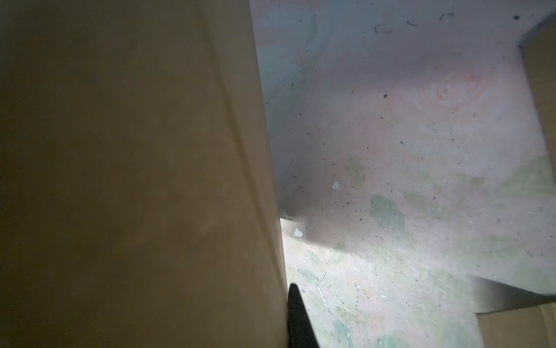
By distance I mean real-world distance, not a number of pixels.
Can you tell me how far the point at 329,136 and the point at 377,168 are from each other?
6.6cm

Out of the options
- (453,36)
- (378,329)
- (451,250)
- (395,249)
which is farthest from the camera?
(378,329)

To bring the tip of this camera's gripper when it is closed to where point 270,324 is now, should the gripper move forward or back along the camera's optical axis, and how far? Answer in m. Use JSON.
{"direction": "back", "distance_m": 0.022}

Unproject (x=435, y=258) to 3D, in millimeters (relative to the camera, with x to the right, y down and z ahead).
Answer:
(157, 73, 201)

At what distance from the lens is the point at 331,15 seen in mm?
223

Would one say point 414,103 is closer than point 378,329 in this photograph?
Yes

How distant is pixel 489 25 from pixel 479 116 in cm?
6.5

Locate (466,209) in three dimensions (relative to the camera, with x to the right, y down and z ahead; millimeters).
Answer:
(170, 23, 181)

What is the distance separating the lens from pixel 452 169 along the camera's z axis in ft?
0.600

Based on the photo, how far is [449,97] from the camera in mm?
176

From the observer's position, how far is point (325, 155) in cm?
25.4

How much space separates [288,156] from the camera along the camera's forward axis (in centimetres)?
28.6

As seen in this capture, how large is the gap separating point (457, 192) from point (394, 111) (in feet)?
0.303

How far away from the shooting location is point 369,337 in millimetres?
257

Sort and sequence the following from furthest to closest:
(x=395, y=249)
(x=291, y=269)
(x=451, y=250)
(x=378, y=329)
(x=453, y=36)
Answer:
(x=291, y=269) → (x=378, y=329) → (x=395, y=249) → (x=451, y=250) → (x=453, y=36)

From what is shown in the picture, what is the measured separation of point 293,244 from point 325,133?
16.3 cm

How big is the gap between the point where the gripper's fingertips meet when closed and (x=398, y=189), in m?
0.177

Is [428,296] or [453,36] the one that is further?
[428,296]

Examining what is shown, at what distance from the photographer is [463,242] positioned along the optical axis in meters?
0.186

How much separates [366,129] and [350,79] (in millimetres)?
56

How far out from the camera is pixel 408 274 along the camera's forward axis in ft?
0.716

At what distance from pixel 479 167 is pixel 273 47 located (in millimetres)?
267

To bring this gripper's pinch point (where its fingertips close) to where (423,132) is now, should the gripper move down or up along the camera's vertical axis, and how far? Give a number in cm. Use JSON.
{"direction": "up", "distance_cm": 9.5}

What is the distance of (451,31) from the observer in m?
0.169

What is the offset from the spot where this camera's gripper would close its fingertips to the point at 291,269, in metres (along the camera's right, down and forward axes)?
(0.015, 0.081, 0.221)

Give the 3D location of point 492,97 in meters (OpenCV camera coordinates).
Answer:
(0.172, -0.066, 0.161)
